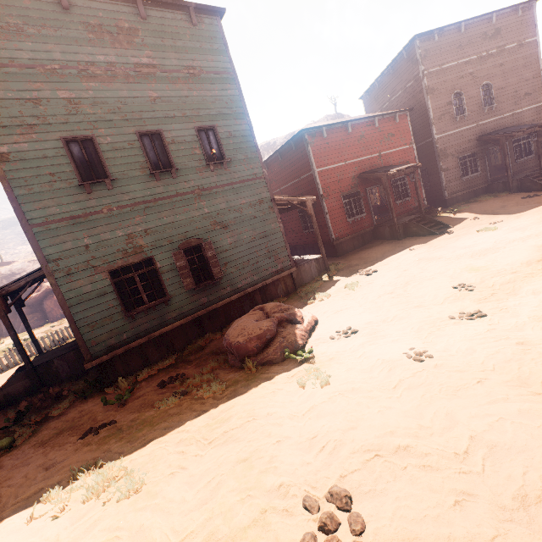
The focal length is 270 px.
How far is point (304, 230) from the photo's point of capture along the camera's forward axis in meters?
17.6

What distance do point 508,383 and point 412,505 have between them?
233 cm

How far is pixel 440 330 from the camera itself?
570 cm

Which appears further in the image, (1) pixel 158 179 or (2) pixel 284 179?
(2) pixel 284 179

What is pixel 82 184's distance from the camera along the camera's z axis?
7.67 meters

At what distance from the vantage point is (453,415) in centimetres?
319

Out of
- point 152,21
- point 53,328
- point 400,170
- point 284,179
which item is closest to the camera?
point 152,21

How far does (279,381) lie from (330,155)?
525 inches

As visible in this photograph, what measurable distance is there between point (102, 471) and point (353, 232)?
49.1ft

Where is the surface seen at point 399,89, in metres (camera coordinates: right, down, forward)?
(9.33, -13.21, 19.70)

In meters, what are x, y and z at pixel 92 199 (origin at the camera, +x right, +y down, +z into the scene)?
(-5.20, -2.09, 7.91)

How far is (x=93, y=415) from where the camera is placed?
6.86 meters

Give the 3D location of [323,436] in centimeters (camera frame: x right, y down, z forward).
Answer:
(67, 209, 342)

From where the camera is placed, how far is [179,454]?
3857 mm

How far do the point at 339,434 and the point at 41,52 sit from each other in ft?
37.1

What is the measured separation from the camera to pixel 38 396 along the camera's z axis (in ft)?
28.5

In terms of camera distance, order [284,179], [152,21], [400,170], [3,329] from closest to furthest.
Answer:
[152,21]
[400,170]
[284,179]
[3,329]

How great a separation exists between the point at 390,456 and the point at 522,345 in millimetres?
3283

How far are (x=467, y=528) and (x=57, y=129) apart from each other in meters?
10.8

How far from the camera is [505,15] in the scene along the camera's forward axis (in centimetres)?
1711

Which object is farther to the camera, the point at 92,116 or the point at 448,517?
the point at 92,116

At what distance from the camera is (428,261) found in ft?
33.2
